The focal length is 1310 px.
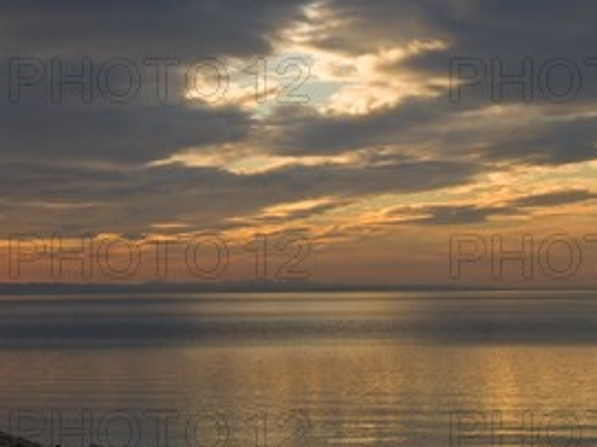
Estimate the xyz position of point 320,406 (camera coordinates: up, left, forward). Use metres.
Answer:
(-10.80, -1.26, 78.44)

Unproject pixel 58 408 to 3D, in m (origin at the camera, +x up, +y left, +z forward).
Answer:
(-10.84, 14.08, 76.69)

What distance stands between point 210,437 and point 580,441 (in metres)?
17.5

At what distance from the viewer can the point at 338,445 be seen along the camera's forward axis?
194 ft

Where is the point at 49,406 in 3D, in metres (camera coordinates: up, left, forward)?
(-10.86, 14.80, 77.72)

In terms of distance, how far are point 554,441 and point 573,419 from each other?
11081mm

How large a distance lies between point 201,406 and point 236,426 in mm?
11750

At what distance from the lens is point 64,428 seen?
65.7 m

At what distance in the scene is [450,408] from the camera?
7799 cm

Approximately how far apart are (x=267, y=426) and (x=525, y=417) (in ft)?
50.9

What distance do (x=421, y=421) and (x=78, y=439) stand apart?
19.3m

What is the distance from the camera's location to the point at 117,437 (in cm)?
6212

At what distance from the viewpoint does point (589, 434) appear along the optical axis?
66.0 metres

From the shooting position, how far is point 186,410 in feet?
248

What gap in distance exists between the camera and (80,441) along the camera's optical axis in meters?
59.5

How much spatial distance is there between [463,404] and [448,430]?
48.7 ft

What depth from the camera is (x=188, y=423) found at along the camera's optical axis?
68.4 metres

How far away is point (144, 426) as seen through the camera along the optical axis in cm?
6773
